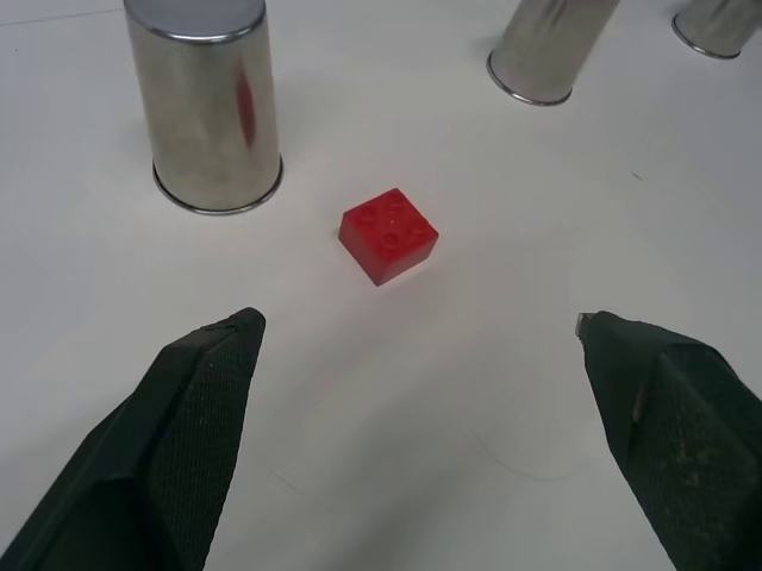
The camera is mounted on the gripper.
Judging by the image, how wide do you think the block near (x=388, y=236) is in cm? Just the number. 3.7
